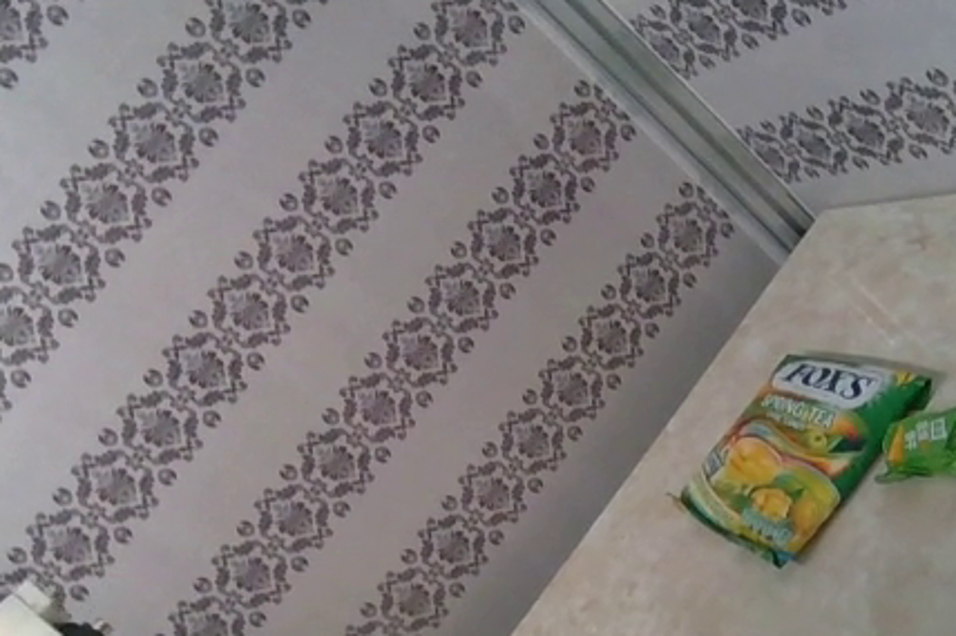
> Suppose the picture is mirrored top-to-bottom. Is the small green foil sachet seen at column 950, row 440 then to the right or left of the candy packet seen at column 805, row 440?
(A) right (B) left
(A) right
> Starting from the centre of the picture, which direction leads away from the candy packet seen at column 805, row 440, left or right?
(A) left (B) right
(A) left
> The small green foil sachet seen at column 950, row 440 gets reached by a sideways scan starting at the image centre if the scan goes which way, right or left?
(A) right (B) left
(A) right
